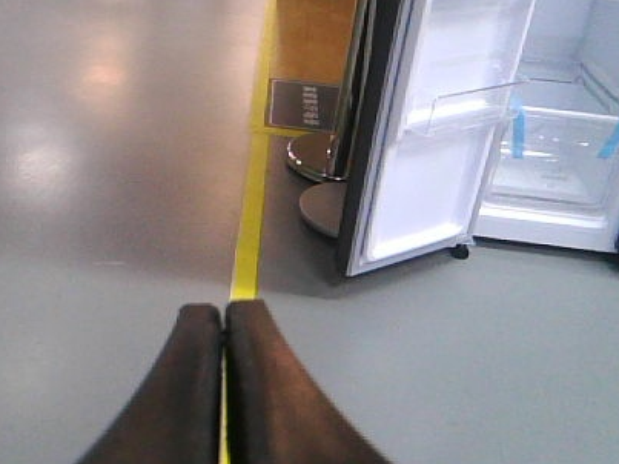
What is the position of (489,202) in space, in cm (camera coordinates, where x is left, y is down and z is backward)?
(-44.3, -7.8, -196.4)

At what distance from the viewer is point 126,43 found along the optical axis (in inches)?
116.35

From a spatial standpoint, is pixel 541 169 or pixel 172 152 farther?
pixel 172 152

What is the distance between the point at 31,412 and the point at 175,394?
132.7 cm

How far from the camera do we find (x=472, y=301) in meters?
1.755

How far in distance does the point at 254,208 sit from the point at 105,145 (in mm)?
533

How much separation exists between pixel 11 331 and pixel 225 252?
1.711 feet

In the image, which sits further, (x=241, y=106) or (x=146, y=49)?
(x=146, y=49)

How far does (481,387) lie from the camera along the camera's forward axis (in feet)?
4.983

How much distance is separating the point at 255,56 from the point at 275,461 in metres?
3.013

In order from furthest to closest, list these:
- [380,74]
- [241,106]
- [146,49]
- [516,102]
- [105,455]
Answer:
[146,49]
[241,106]
[516,102]
[380,74]
[105,455]

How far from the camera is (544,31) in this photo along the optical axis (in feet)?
7.015

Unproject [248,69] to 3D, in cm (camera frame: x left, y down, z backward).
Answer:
(23.1, -61.8, -285.9)

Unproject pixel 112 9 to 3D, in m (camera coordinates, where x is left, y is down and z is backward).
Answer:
(0.896, -1.015, -3.339)

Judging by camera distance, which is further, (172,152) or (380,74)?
(172,152)

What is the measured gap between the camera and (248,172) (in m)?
2.141

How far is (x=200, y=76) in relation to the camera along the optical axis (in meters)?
2.737

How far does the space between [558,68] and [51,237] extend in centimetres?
144.9

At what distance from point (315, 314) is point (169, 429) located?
5.121 ft

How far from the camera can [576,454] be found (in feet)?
4.640

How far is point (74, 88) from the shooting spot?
8.208 feet

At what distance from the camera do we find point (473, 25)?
1.496m

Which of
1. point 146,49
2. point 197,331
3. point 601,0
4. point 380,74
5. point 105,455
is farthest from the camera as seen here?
point 146,49
